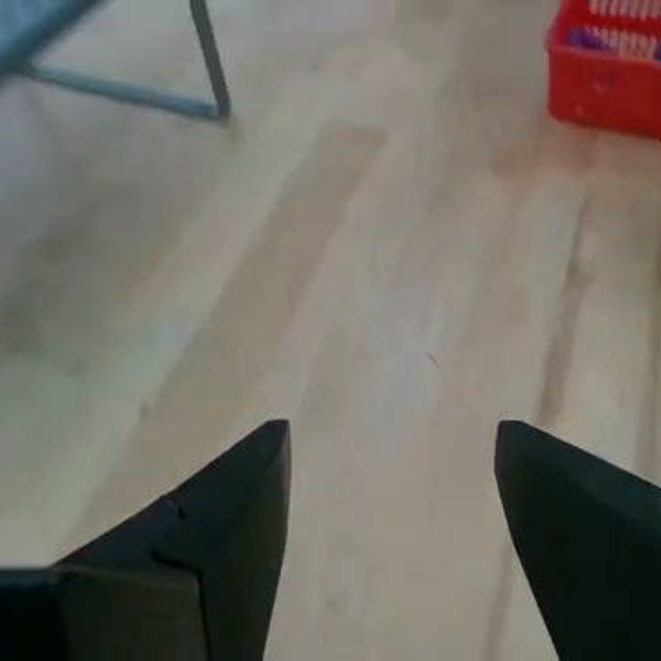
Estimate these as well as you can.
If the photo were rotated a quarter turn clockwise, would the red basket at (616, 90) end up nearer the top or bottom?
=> bottom
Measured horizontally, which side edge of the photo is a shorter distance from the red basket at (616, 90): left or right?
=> right
